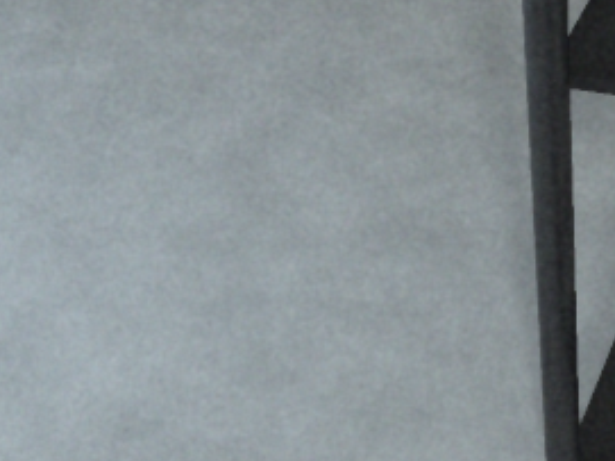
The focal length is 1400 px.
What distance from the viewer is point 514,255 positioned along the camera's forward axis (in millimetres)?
996

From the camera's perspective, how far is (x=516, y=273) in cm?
98.0

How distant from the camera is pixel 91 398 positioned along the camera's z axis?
0.94m

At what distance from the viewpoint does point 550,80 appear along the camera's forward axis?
647mm

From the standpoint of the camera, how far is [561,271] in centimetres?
71.6

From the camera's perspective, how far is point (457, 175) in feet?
3.55

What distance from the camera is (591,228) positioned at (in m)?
1.01
